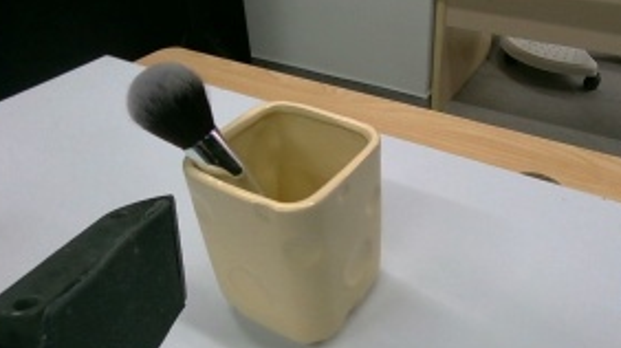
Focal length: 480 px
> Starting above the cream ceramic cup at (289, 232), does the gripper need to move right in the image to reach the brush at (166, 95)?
no
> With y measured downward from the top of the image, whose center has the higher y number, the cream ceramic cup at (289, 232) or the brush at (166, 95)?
the cream ceramic cup
